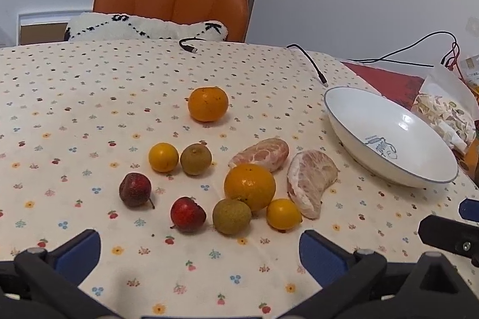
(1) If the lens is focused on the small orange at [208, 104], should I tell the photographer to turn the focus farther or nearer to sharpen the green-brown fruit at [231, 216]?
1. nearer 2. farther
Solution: 1
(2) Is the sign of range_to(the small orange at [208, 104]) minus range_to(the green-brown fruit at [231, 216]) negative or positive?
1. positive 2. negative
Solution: 1
